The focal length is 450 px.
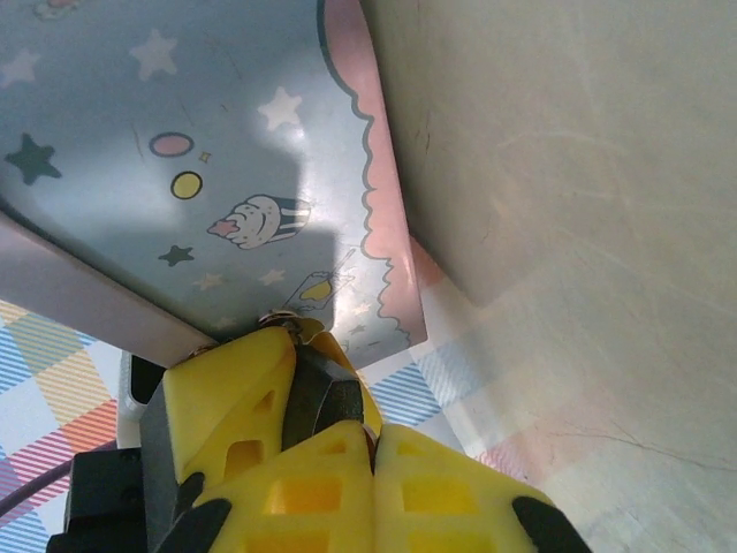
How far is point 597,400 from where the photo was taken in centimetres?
9.7

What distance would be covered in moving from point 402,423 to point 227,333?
60.9 centimetres

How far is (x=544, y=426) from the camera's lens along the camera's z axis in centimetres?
15.0

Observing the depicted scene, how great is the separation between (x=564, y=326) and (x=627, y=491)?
0.164 feet

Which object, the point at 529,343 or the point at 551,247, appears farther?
the point at 529,343

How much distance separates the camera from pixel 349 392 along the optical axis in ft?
0.36

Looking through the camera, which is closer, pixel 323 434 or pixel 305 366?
pixel 323 434

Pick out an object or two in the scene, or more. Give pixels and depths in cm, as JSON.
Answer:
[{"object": "dark padlock", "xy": [323, 402], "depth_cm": 10.4}]

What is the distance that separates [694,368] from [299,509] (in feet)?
0.20

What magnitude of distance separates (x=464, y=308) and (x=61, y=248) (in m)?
0.13

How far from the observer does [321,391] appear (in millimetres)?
105

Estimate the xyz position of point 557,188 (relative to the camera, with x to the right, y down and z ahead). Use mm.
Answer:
(30, -14, 69)

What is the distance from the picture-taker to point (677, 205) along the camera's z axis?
0.05 metres

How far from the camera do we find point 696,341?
0.188 ft

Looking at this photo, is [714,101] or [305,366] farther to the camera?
[305,366]

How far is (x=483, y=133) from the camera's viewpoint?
0.08m

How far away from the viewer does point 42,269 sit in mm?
81

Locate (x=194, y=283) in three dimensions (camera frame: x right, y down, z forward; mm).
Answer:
(-37, 1, 99)
